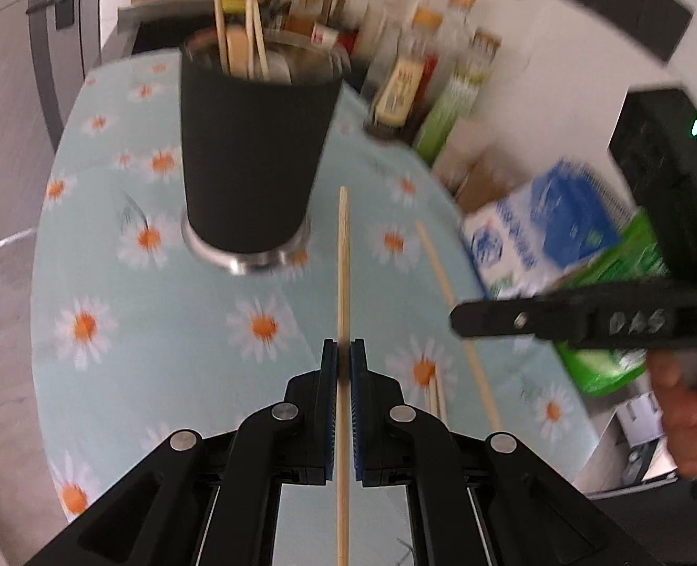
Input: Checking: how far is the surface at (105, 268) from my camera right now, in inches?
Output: 8.7 in
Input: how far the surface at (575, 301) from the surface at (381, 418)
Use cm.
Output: 8.0 cm
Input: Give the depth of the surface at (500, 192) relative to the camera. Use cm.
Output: 32.6 cm
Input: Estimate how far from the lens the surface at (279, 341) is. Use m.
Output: 0.238 m
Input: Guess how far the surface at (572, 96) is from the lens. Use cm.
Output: 25.8 cm
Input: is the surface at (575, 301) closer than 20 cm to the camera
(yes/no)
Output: yes
